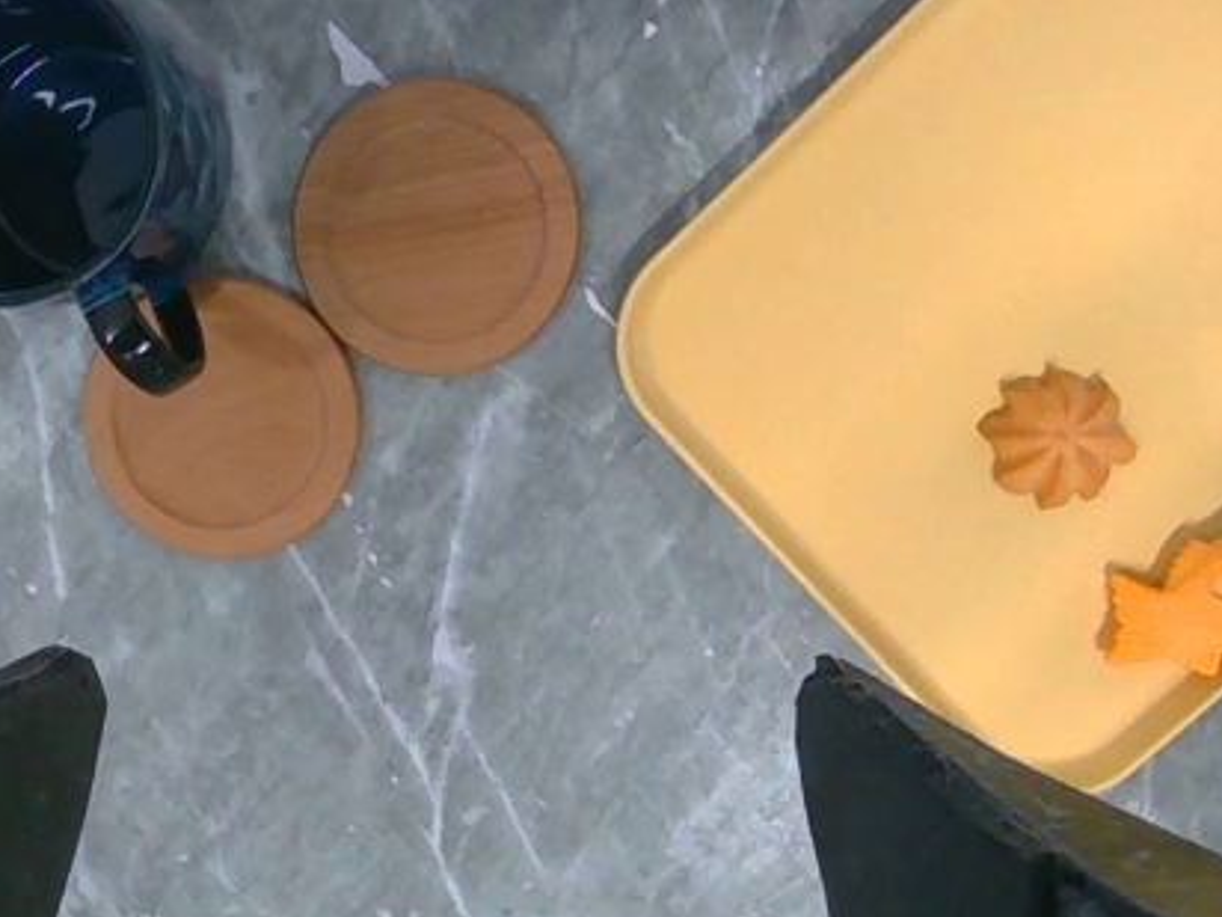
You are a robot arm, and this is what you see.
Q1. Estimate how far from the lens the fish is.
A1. ~38.9 cm

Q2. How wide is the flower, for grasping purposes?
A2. ~4.0 cm

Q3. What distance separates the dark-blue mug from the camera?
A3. ~39.8 cm

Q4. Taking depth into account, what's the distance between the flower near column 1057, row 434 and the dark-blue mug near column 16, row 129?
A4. ~33.7 cm

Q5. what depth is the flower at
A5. ~39.3 cm

